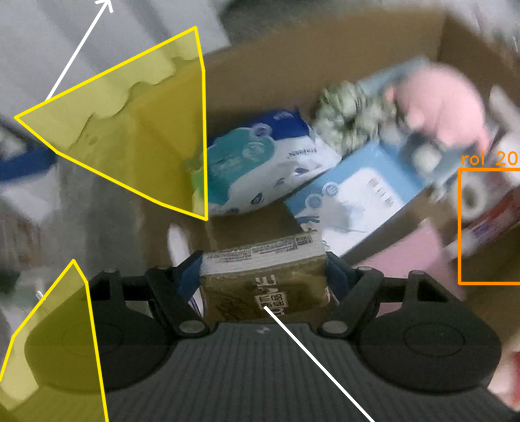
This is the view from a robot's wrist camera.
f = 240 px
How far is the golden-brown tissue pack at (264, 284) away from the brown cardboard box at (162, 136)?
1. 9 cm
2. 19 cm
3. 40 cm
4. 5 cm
2. 19 cm
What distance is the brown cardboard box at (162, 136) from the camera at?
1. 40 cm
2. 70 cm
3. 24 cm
3. 24 cm
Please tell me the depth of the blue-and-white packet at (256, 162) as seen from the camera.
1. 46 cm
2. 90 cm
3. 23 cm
3. 23 cm
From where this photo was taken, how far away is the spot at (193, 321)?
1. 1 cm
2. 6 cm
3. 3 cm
2. 6 cm
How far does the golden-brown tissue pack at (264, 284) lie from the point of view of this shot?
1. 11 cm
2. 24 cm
1. 11 cm
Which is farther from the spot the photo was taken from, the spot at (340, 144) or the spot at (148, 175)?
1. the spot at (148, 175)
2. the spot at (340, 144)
2. the spot at (340, 144)
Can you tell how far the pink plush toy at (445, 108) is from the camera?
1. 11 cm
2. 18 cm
2. 18 cm
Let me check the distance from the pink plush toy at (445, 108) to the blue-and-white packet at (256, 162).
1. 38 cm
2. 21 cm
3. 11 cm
2. 21 cm
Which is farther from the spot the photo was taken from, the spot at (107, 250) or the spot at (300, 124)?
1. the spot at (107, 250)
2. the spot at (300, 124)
1. the spot at (107, 250)
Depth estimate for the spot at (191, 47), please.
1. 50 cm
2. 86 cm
2. 86 cm
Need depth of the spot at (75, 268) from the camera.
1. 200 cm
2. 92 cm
2. 92 cm
